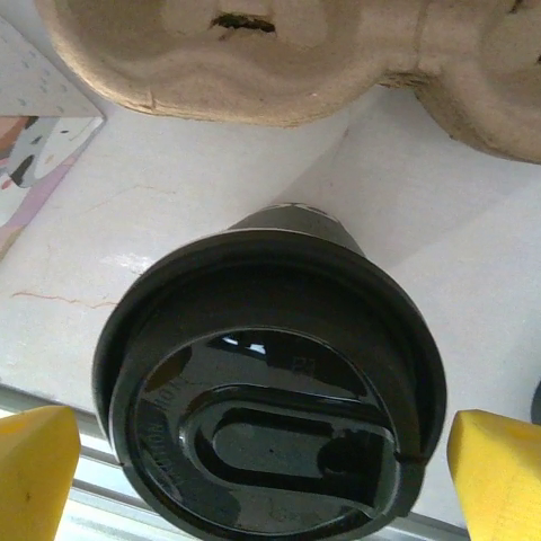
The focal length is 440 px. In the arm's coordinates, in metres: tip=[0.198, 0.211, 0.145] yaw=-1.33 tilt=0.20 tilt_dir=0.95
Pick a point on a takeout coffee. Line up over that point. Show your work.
Takeout coffee: pixel (269, 406)
Spot straight below the gripper: (265, 420)
Gap right in the image ≈ 0.002 m
Gap up in the image ≈ 0.004 m
Image right, in the arm's axes = (cos(yaw), sin(yaw)) = (cos(-1.33), sin(-1.33)) = (0.238, -0.971)
Image up, in the arm's axes = (-sin(yaw), cos(yaw)) = (0.971, 0.238)
Move = gap right × image right + gap up × image up = 0.002 × (0.238, -0.971) + 0.004 × (0.971, 0.238) = (0.004, -0.001) m
New position = tip + move = (0.198, 0.211) + (0.004, -0.001) = (0.202, 0.210) m
Length of the move = √(0.004² + (-0.001)²) = 0.004 m
Lined up before the move (within 0.02 m)? 0.004 < 0.02, so yes
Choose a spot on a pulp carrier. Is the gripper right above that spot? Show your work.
Pulp carrier: pixel (348, 55)
Spot straight below the gripper: (265, 420)
Gap right in the image ≈ 0.016 m
Gap up in the image ≈ 0.079 m
Image right, in the arm's axes = (cos(yaw), sin(yaw)) = (cos(-1.33), sin(-1.33)) = (0.238, -0.971)
Image up, in the arm's axes = (-sin(yaw), cos(yaw)) = (0.971, 0.238)
Move = gap right × image right + gap up × image up = 0.016 × (0.238, -0.971) + 0.079 × (0.971, 0.238) = (0.081, 0.003) m
New position = tip + move = (0.198, 0.211) + (0.081, 0.003) = (0.279, 0.214) m
Length of the move = √(0.081² + 0.003²) = 0.081 m
Lined up (within 0.02 m)? 0.081 ≥ 0.02, so no
